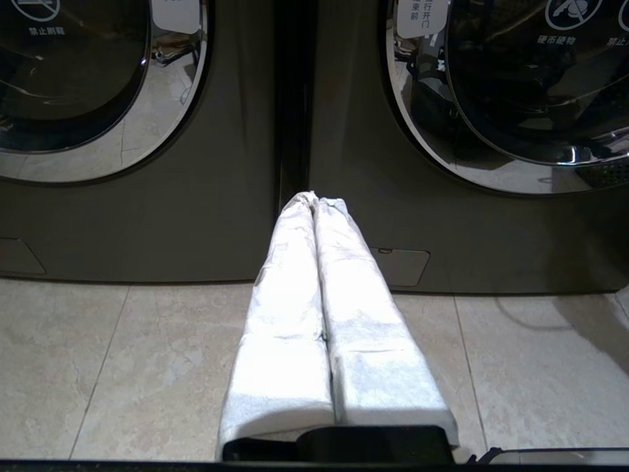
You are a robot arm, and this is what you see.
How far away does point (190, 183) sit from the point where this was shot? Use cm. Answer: approx. 66.7cm
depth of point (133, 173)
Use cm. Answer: approx. 64.1cm
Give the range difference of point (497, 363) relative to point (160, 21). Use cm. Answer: approx. 35.4cm
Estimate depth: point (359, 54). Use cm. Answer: approx. 51.2cm
